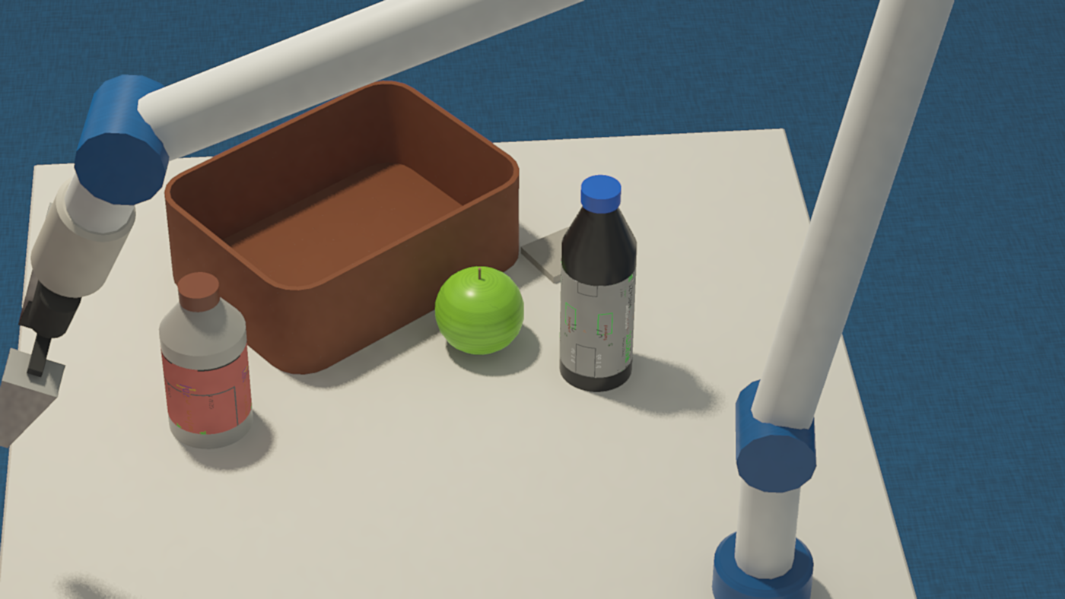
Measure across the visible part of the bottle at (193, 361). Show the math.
True span ≈ 6.2 cm
Endpoints: (162, 364), (247, 356)
Apparent span = sqrt((247 - 162)^2 + (364 - 356)^2) = 85 px
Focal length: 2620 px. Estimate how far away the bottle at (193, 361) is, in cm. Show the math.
Distance = focal length * true span / apparent span = 2620 * 6.2 / 85 = 191.1 cm
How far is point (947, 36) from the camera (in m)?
3.776
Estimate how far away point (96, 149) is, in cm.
150.6
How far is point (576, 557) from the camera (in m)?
1.877
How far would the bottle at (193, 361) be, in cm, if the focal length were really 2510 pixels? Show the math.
Distance = focal length * true span / apparent span = 2510 * 6.2 / 85 = 183.1 cm
